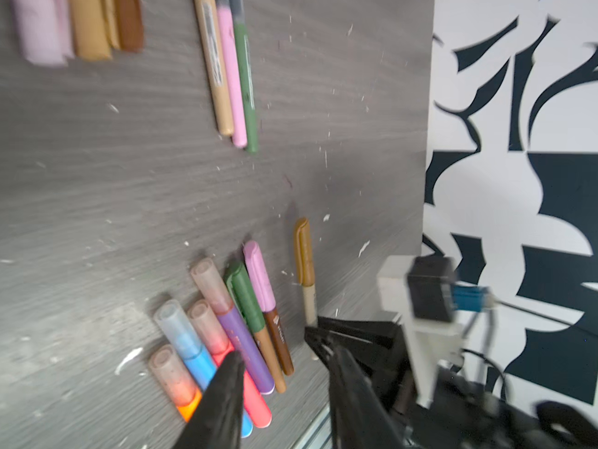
Question: I need to center on the pinkish-mauve cap @ (256, 269). Shift left or right?
Answer: left

Question: Need the left-right offset of the pale pink plastic pen cap @ (201, 313) wrt the fingertips. (Unit: cm) Just the number. Positive means right.
Answer: -5.1

Question: How far does the TCP still need to travel forward to reach the level of the pale pink plastic pen cap @ (201, 313)? (Unit: cm) Just the number.
Answer: 8.3

Question: How far is it, along the gripper's heading, from the fingertips to the pinkish-mauve cap @ (256, 269)? (Unit: cm) Just the number.
Answer: 12.2

